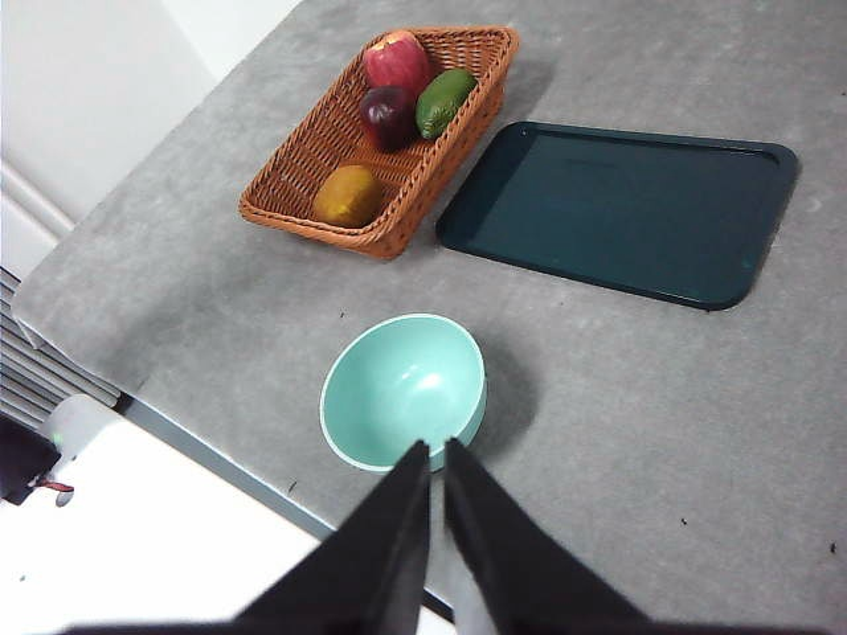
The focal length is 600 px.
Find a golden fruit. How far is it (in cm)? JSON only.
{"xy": [351, 195], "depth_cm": 55.0}
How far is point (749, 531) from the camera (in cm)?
33.6
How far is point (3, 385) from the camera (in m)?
1.391
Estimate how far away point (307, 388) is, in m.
0.505
